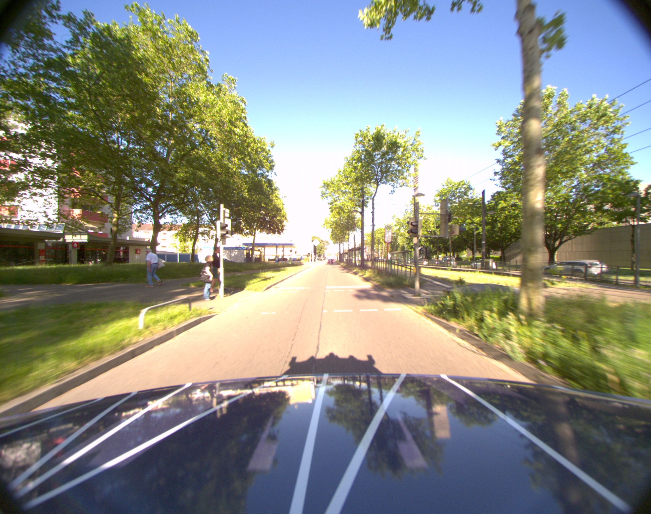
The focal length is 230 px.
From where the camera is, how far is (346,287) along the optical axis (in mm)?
12748

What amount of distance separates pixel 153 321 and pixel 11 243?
32710mm

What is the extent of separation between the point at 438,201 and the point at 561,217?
64.1 ft

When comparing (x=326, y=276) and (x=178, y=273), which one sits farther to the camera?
(x=326, y=276)

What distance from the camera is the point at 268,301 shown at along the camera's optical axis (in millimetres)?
9114

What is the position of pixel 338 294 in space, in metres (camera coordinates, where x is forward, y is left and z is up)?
(10.41, -0.53, -1.58)

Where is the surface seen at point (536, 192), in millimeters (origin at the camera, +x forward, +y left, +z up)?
(3665, -3356, 1072)

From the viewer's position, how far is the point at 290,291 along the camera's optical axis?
11753 millimetres

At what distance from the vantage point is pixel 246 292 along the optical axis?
1061 centimetres

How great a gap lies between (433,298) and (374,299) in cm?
230

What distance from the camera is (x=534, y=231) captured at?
369 centimetres

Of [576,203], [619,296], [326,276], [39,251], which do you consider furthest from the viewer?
[576,203]

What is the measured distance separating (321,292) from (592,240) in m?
45.9

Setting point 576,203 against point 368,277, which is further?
point 576,203

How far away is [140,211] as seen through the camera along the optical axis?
73.4 ft

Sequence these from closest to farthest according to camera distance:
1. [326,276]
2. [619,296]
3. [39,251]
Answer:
[619,296], [326,276], [39,251]

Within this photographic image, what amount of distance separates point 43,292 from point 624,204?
47.1 meters

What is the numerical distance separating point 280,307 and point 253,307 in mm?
942

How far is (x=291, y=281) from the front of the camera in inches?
649

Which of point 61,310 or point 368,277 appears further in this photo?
point 368,277

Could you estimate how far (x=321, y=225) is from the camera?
54510mm

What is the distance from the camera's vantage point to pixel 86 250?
97.9 ft

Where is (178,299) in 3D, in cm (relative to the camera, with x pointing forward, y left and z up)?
(849, 551, -146)
